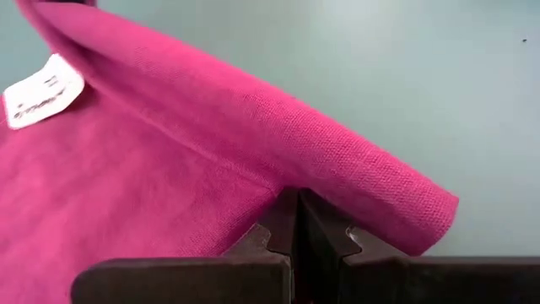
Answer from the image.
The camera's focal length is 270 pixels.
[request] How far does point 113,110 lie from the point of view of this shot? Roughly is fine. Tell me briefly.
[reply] From the viewpoint of this photo, point 113,110 is 146 mm away.
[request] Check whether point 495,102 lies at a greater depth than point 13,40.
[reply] no
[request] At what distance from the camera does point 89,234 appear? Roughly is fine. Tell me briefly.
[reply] Point 89,234 lies at roughly 117 mm from the camera.
